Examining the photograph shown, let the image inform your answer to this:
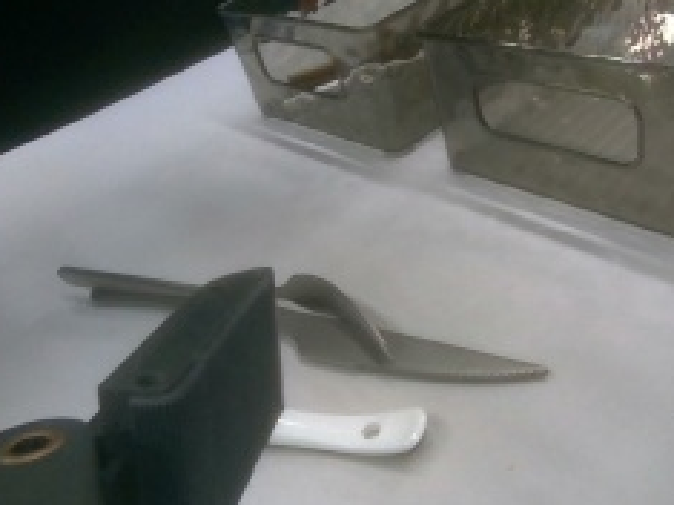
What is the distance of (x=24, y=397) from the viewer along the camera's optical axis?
0.960 feet

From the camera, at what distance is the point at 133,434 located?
0.068 m

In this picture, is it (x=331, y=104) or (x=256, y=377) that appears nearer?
(x=256, y=377)

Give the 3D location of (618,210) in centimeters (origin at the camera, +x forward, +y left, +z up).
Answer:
(25.9, -12.3, 1.8)

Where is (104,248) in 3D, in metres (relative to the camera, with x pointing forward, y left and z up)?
(0.377, 0.129, 0.002)

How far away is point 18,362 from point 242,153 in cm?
18.2

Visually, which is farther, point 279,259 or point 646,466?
point 279,259

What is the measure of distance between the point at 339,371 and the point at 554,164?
5.23 inches

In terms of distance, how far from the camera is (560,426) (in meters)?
0.197

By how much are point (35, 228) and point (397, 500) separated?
1.038 feet

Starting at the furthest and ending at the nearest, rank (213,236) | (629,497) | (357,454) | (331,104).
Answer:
(331,104) > (213,236) > (357,454) > (629,497)

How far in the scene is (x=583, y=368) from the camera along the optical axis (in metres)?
0.211

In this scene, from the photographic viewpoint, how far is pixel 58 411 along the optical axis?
0.908 feet

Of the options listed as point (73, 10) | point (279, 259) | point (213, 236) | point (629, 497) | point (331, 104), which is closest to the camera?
point (629, 497)

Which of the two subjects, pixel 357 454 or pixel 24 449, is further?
pixel 357 454

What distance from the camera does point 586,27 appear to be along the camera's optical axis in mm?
394

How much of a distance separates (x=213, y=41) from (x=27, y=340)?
101.9cm

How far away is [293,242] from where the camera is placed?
326 millimetres

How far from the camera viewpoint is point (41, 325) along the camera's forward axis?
0.333m

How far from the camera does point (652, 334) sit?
0.213 m

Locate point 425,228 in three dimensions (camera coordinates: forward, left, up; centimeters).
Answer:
(30.3, -4.4, 1.2)

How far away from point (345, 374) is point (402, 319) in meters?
0.034

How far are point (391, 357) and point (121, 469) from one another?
17.5cm
